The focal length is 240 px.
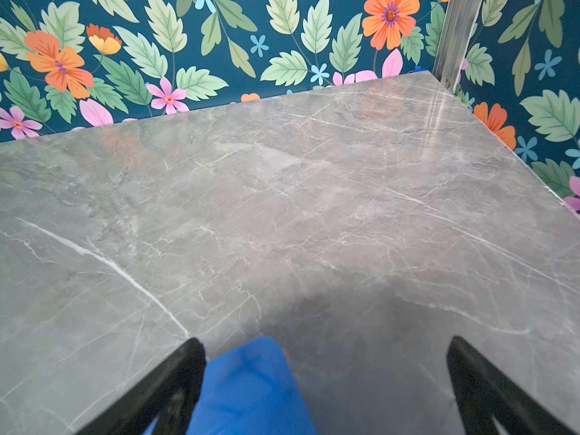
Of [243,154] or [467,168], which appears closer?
[467,168]

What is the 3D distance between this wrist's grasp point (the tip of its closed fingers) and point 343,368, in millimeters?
77

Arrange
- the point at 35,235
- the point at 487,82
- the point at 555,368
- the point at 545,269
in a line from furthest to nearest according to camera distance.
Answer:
the point at 487,82, the point at 35,235, the point at 545,269, the point at 555,368

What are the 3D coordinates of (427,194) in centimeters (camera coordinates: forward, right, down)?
(22.3, 13.6, -2.1)

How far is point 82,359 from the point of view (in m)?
0.196

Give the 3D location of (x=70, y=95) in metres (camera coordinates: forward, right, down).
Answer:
(0.416, -0.330, -0.175)

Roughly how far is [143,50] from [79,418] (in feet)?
1.325

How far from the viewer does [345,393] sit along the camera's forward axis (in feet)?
0.484

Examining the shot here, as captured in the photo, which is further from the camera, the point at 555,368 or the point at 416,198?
the point at 416,198

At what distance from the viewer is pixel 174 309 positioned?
20.4cm

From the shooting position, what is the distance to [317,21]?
0.342 meters

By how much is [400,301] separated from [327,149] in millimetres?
184

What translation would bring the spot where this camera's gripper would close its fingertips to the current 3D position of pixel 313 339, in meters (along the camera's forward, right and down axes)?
(0.074, 0.006, 0.031)

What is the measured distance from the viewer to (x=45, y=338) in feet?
0.696

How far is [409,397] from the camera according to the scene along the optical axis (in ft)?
0.454

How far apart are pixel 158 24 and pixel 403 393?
476 millimetres

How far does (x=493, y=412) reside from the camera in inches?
2.46

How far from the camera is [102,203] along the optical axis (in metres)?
0.300

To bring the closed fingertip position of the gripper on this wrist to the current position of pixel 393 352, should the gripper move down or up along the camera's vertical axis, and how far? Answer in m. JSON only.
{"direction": "down", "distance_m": 0.035}

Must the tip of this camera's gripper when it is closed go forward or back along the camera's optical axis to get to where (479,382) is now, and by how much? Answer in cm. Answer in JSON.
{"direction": "back", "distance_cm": 2.7}

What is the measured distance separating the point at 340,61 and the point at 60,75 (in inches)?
16.32

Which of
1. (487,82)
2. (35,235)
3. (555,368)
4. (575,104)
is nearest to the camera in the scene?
(555,368)

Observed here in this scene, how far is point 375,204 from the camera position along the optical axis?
227mm

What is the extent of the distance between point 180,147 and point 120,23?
17.6 centimetres

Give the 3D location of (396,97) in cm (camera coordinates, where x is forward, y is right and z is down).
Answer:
(33.8, 15.9, -16.7)

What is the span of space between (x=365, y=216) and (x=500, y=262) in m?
0.110

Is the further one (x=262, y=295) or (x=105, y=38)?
(x=105, y=38)
